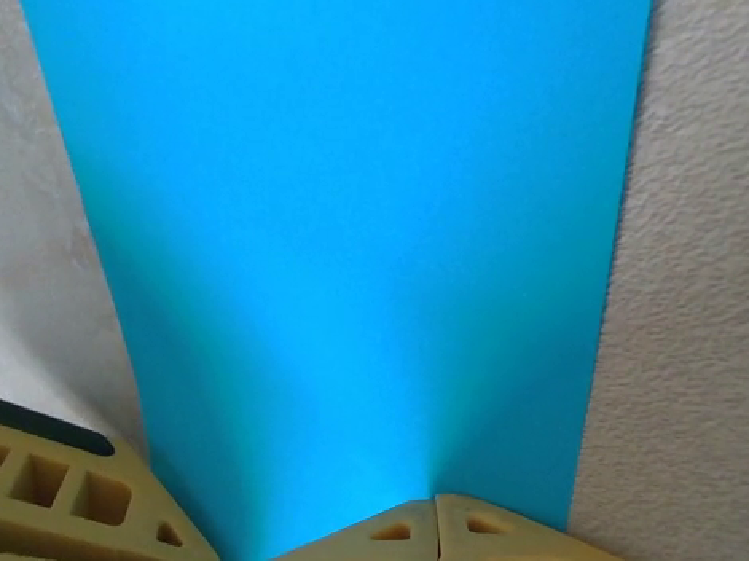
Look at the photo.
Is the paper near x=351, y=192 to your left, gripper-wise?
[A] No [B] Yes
B

